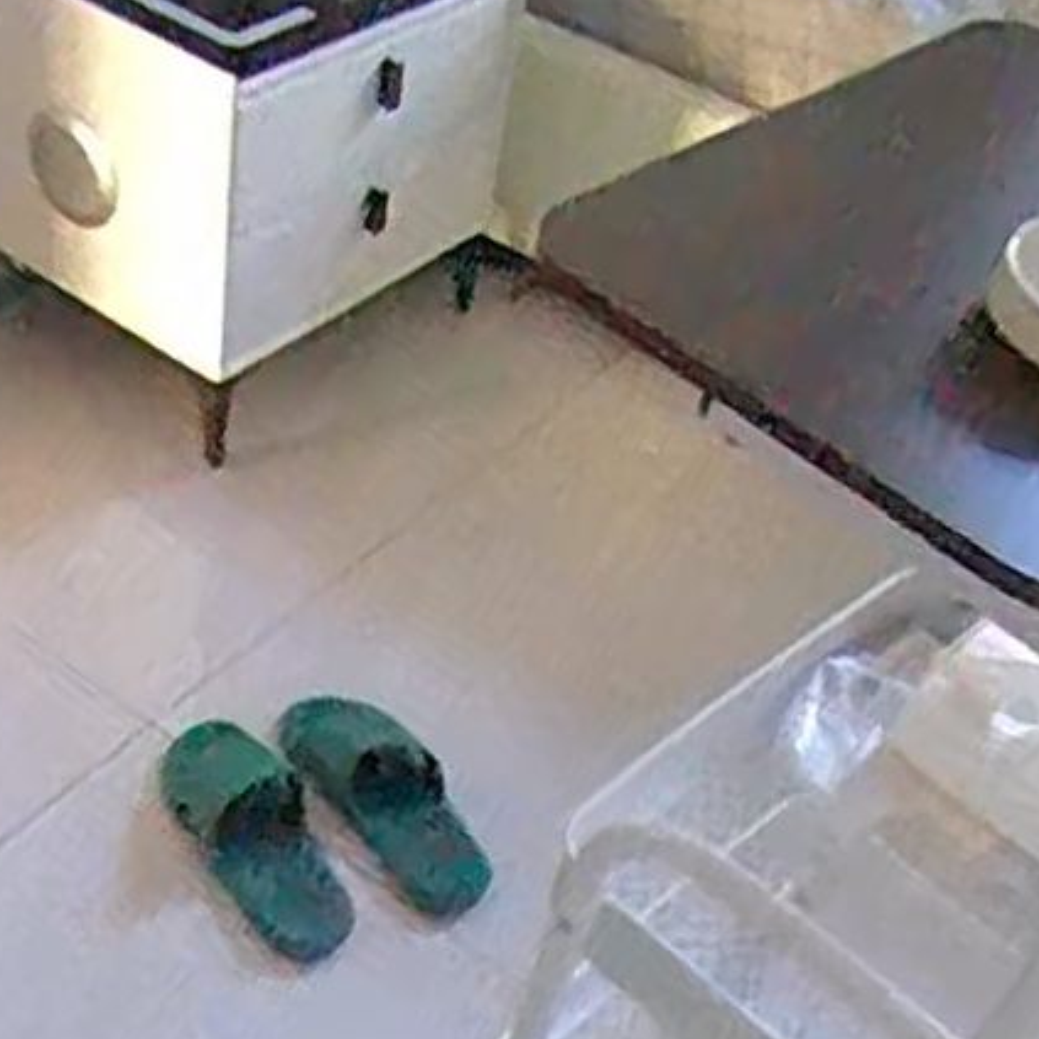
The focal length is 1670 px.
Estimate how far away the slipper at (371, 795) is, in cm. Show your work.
Opposite edges: (304, 699), (476, 905)
Real size across the line of sight: about 24.2 cm
Size in the image = sqrt((476 - 304)^2 + (905 - 699)^2) = 268 px
Distance = focal length * real size / size in the image = 1670 * 24.2 / 268 = 150.8 cm
